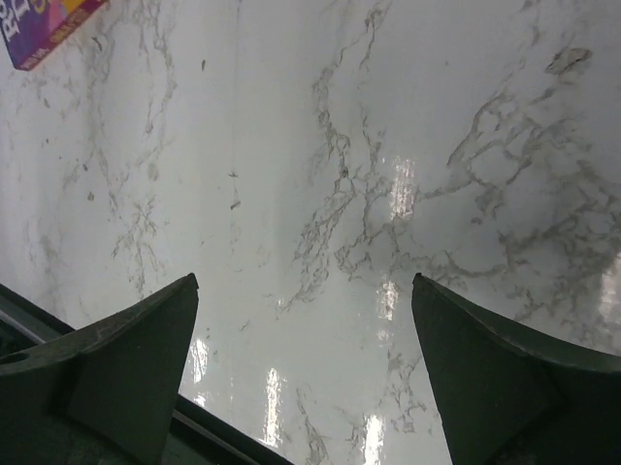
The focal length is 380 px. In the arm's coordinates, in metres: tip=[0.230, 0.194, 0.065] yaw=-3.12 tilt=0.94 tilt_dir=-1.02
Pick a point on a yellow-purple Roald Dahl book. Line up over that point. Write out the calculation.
Yellow-purple Roald Dahl book: at (35, 24)
Spot straight below the gripper: (360, 266)
Error right in the image ≈ -0.280 m
Error up in the image ≈ 0.177 m
Image right, in the arm's axes = (cos(yaw), sin(yaw)) = (cos(-3.12), sin(-3.12)) = (-1.000, -0.022)
Image up, in the arm's axes = (-sin(yaw), cos(yaw)) = (0.022, -1.000)
Move = error right × image right + error up × image up = -0.280 × (-1.000, -0.022) + 0.177 × (0.022, -1.000) = (0.284, -0.171) m
New position = tip + move = (0.230, 0.194) + (0.284, -0.171) = (0.514, 0.023) m
Distance to move = √(0.284² + (-0.171)²) = 0.332 m
Lined up to begin with (within 0.02 m)? 0.332 ≥ 0.02, so no
